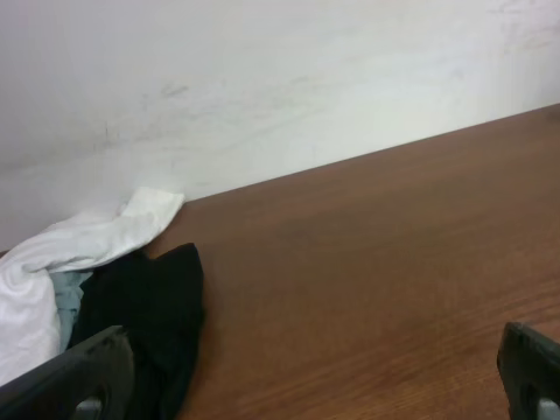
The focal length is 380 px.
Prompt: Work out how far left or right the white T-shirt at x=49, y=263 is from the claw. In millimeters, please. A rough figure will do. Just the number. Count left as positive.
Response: 292

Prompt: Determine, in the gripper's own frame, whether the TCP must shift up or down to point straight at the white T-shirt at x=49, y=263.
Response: down

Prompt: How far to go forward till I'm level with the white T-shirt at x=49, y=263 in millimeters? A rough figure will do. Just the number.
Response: 271

